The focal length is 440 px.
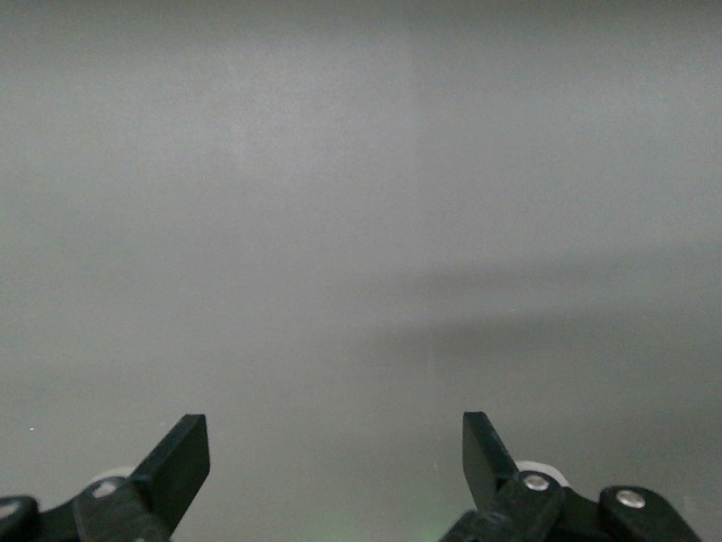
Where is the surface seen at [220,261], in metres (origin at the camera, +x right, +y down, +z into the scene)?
(-0.184, -0.019, 0.559)

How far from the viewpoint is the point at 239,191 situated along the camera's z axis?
540 mm

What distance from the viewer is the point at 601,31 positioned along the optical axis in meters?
0.50

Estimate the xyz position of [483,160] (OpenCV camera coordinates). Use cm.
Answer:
(14.4, -13.9, 52.9)

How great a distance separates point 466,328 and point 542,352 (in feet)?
0.36

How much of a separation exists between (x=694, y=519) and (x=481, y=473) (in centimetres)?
73.8

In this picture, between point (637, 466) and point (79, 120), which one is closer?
point (79, 120)

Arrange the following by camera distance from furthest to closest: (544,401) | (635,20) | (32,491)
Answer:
(32,491)
(544,401)
(635,20)

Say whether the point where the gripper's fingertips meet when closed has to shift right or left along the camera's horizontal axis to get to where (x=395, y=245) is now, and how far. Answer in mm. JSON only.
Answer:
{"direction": "right", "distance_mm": 49}

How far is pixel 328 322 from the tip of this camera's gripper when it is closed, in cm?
41.3

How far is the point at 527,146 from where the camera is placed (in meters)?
0.52

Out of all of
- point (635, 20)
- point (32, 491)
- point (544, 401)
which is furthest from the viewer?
point (32, 491)

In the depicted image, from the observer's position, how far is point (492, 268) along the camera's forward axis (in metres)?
0.56

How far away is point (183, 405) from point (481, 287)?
436mm

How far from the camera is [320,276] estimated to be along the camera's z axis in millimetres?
562

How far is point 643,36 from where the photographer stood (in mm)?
497

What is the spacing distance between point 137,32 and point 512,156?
464mm

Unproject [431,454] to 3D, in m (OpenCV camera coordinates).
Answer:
(0.095, 0.252, 0.616)

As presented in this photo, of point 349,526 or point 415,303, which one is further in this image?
point 349,526

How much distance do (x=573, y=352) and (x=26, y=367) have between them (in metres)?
0.74

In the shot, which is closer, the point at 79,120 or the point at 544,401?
the point at 79,120

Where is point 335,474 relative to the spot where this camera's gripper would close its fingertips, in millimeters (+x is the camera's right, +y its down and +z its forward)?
(-31, 223, 461)

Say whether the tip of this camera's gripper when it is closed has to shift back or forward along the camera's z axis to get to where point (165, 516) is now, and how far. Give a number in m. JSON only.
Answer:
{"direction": "back", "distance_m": 0.044}

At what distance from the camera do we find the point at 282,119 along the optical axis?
521 millimetres

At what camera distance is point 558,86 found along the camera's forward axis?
50.9cm

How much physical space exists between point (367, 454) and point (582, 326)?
1.121 feet

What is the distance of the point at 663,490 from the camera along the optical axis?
0.62 meters
